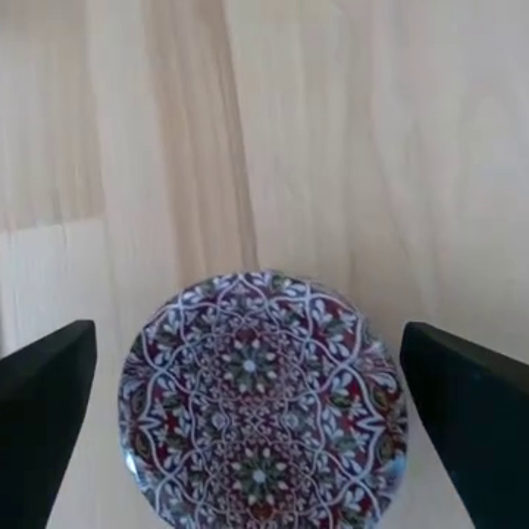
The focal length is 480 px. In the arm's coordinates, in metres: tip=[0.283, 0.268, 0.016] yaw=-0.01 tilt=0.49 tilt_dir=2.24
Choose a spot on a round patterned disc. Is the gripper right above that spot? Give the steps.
Round patterned disc: pixel (256, 397)
Spot straight below the gripper: (256, 343)
Gap right in the image ~ 0.002 m
Gap up in the image ~ -0.010 m
Image right, in the arm's axes = (cos(yaw), sin(yaw)) = (cos(-0.01), sin(-0.01)) = (1.000, -0.010)
Image up, in the arm's axes = (-sin(yaw), cos(yaw)) = (0.010, 1.000)
Move = gap right * image right + gap up * image up = 0.002 * (1.000, -0.010) + (-0.010) * (0.010, 1.000) = (0.002, -0.010) m
Target = tip + move = (0.283, 0.268) + (0.002, -0.010) = (0.285, 0.258) m
Length of the move = sqrt(0.002**2 + (-0.010)**2) = 0.010 m
Lined up (within 0.02 m)? 0.010 < 0.02, so yes
